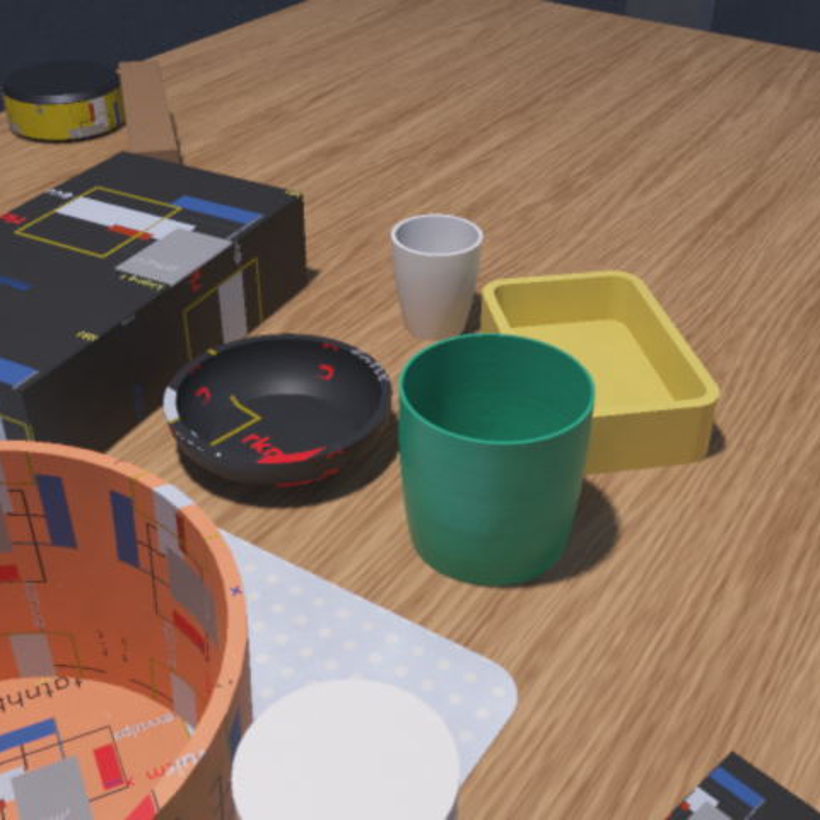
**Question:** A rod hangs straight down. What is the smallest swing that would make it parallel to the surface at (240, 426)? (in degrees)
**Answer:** roughly 90°

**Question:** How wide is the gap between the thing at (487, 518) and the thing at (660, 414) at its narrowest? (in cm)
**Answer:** roughly 1.1 centimetres

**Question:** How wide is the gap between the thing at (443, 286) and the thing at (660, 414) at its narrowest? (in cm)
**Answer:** roughly 0.7 centimetres

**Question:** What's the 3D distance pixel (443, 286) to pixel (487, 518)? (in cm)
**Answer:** roughly 18.0 centimetres

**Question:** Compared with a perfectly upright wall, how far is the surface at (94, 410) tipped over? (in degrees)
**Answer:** roughly 0°

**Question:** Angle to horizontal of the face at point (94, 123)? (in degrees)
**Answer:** roughly 89°

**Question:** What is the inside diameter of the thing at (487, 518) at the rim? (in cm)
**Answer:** roughly 7.1 centimetres

